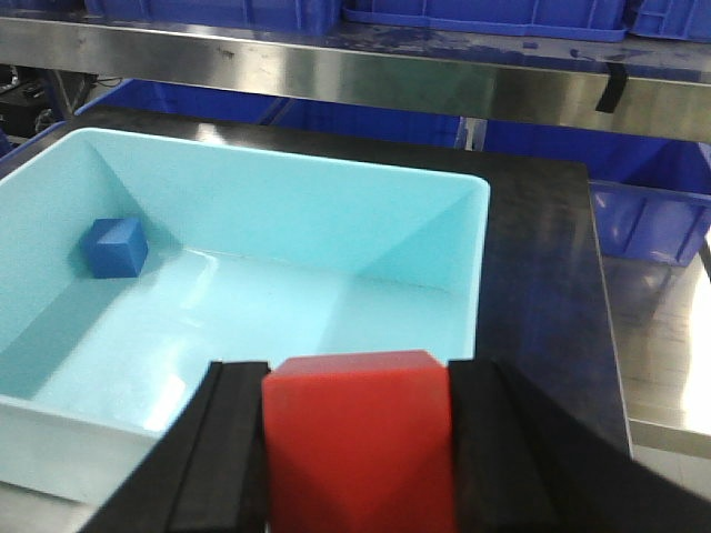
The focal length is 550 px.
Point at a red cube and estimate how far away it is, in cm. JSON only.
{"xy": [358, 439], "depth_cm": 9.4}
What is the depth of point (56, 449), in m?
0.255
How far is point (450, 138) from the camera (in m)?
1.195
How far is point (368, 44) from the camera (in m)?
0.605
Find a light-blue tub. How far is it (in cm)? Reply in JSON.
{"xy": [477, 249], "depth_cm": 31.7}
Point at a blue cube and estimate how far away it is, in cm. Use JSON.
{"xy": [117, 247], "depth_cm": 41.8}
